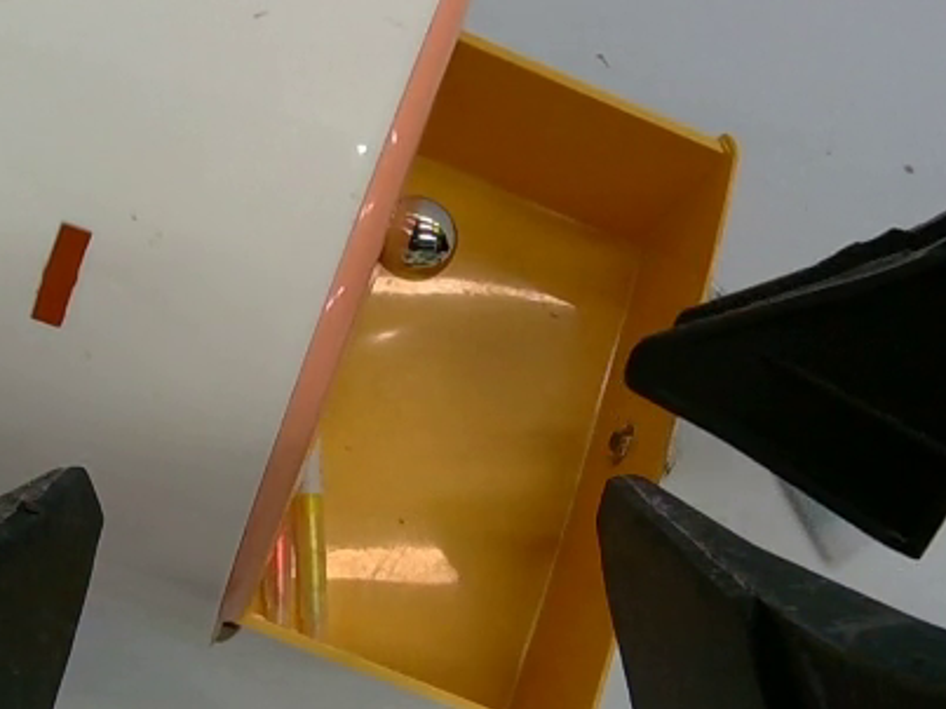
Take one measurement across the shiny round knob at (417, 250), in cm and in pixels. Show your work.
True size ≈ 2.1 cm
Opposite edges: (406, 279), (435, 205)
Size in the image = √((435 − 406)² + (279 − 205)²) = 79 px
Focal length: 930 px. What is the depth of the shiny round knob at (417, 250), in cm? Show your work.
Depth = focal length × true size / size in the image = 930 × 2.1 / 79 = 24.7 cm
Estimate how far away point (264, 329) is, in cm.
20.0
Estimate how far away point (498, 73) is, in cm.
33.1
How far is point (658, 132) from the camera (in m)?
0.331
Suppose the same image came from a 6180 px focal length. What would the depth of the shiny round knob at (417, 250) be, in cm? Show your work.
Depth = focal length × true size / size in the image = 6180 × 2.1 / 79 = 164.3 cm
